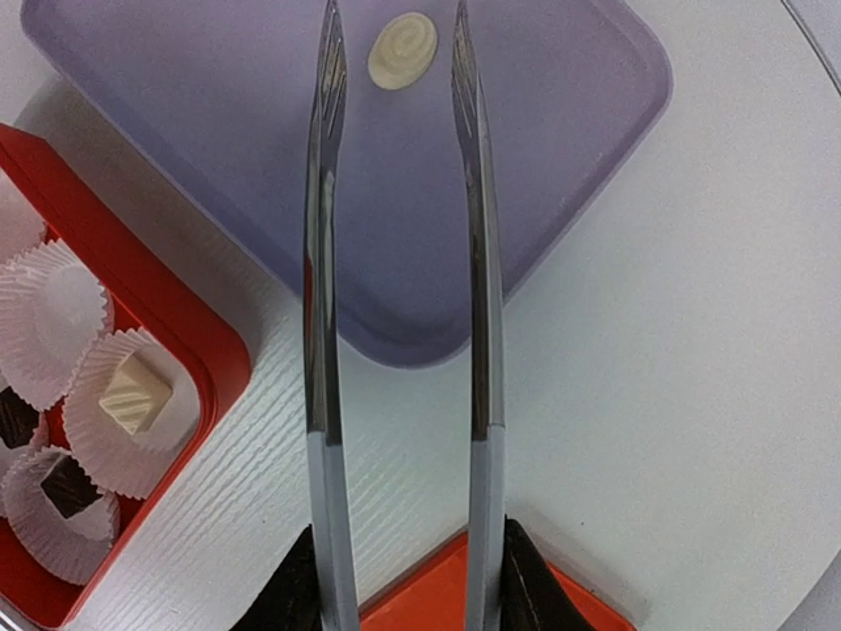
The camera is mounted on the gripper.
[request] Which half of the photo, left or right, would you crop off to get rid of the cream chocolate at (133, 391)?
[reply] left
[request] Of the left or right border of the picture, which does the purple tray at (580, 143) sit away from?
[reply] left
